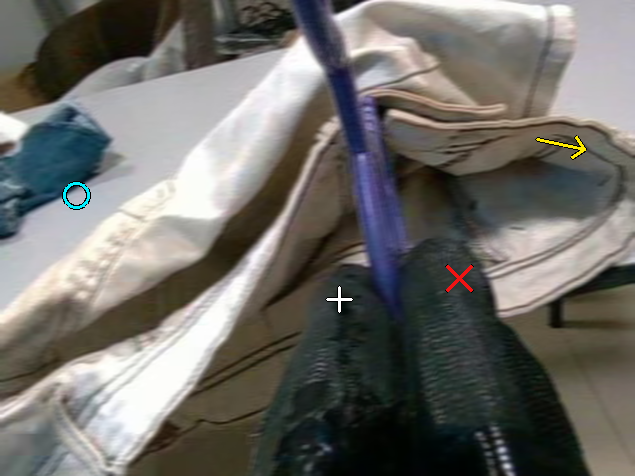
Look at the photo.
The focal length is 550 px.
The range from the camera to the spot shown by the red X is 8 cm.
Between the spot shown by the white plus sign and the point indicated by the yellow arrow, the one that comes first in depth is the spot shown by the white plus sign.
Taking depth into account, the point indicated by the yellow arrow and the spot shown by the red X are 22 cm apart.
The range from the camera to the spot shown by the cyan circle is 56 cm.
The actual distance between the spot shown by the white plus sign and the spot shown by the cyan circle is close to 54 cm.
